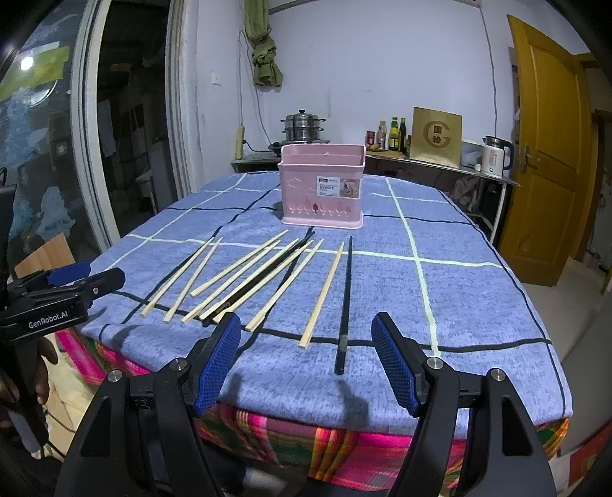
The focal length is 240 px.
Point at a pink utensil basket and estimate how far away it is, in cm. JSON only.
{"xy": [321, 176], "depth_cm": 37.0}
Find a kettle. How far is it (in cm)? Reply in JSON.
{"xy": [493, 156], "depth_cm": 90.6}
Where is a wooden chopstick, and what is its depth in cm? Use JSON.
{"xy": [196, 254], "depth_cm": 34.3}
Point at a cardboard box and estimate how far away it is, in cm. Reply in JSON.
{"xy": [436, 130], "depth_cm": 98.7}
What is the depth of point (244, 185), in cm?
68.5
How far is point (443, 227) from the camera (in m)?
0.39
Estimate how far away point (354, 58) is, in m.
1.25
